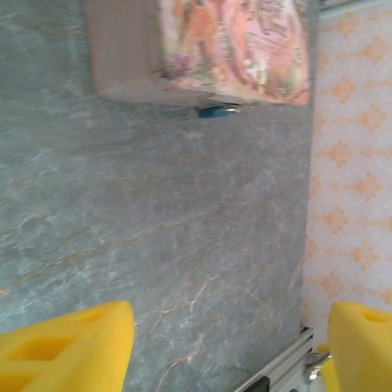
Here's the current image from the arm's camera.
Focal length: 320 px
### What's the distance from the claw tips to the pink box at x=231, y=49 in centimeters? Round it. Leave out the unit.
23

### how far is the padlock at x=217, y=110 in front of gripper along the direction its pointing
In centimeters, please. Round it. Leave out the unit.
26

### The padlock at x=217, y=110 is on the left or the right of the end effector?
left

